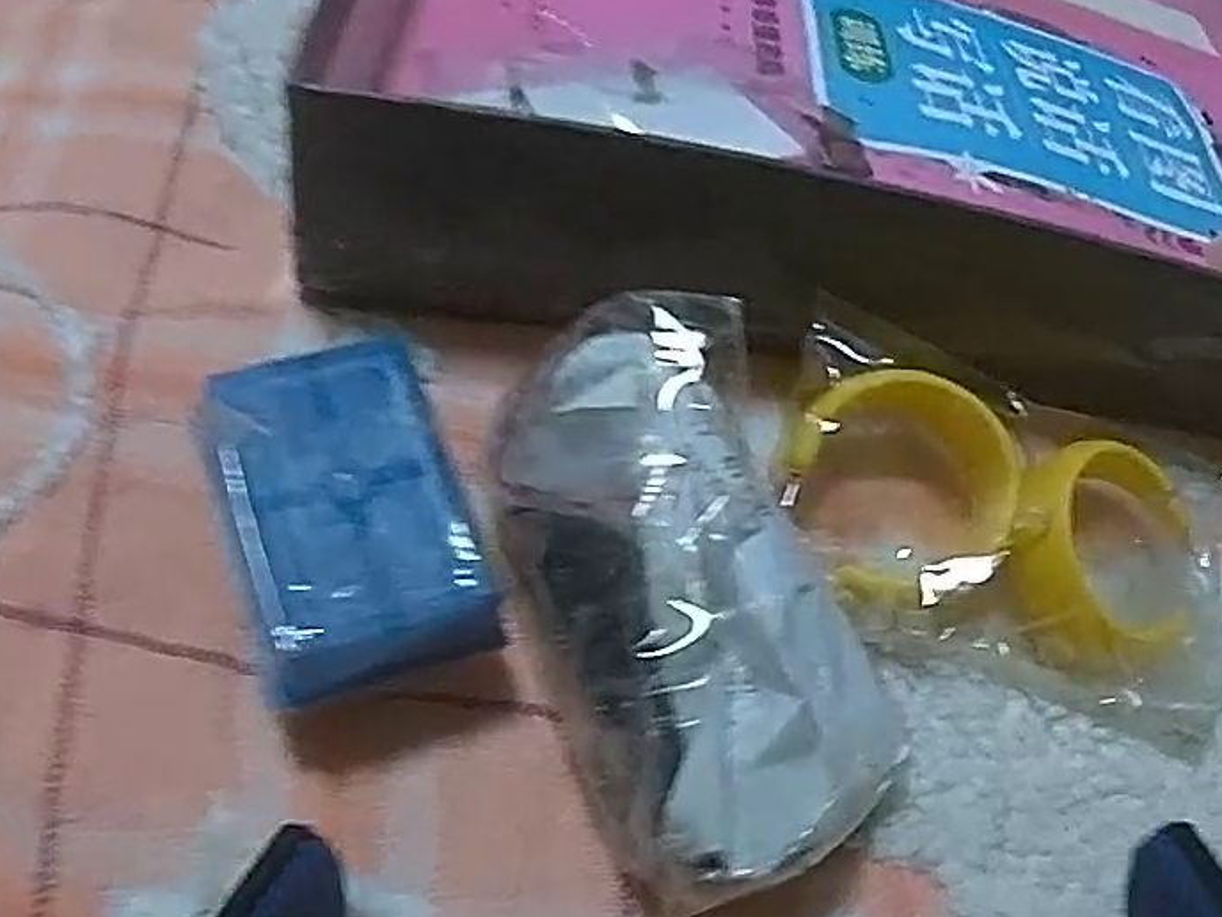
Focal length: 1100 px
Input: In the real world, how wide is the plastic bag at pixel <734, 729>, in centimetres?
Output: 3.6 cm.
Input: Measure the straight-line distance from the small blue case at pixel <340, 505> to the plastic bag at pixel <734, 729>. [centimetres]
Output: 5.4 cm.
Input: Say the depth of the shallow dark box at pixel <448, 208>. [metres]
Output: 0.152 m.
